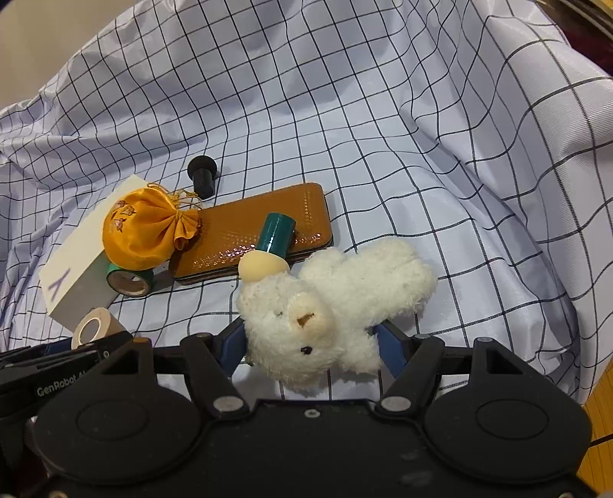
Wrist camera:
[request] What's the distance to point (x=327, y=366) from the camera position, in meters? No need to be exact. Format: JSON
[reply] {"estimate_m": 0.12}
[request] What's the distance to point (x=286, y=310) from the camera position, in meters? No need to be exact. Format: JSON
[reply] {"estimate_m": 0.12}
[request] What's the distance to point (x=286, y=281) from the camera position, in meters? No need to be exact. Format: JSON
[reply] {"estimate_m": 0.13}
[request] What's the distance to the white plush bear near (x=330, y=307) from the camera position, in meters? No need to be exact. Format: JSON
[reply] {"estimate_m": 0.12}
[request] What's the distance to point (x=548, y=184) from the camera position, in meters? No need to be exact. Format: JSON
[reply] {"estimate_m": 0.13}
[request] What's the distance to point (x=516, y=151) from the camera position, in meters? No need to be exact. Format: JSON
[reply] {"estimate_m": 0.17}
